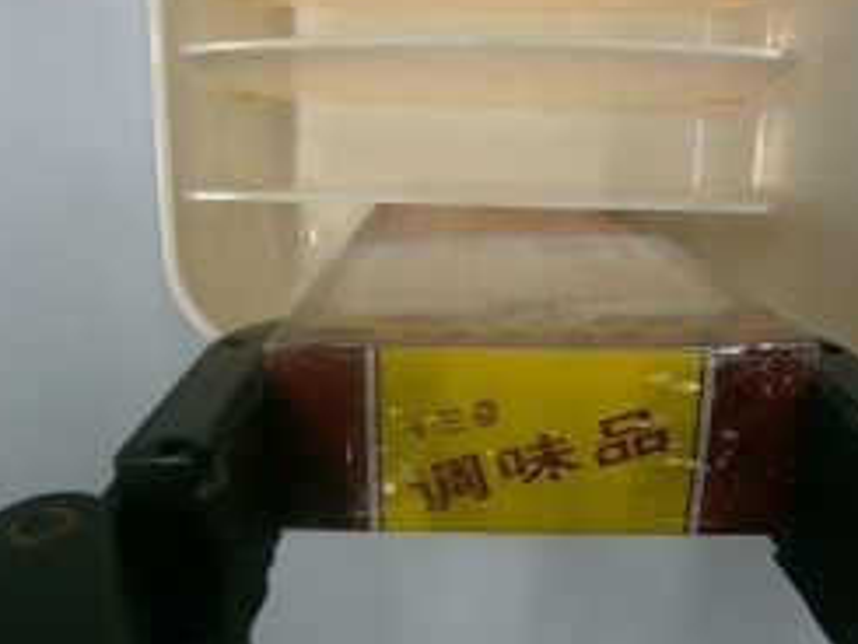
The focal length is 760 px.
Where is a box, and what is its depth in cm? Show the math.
Position in the image: (534, 383)
Edges: (267, 367), (810, 373)
Size in the image = sqrt((810 - 267)^2 + (373 - 367)^2) = 543 px
Actual size: about 5.8 cm
Depth = focal length * actual size / size in the image = 760 * 5.8 / 543 = 8.1 cm
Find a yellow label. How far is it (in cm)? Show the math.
Position in the image: (534, 439)
Edges: (379, 439), (695, 439)
Size in the image = 695 - 379 = 316 px
Actual size: about 3.4 cm
Depth = focal length * actual size / size in the image = 760 * 3.4 / 316 = 8.2 cm
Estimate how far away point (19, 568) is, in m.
0.063
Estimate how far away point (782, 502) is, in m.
0.086
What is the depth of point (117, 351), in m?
0.236
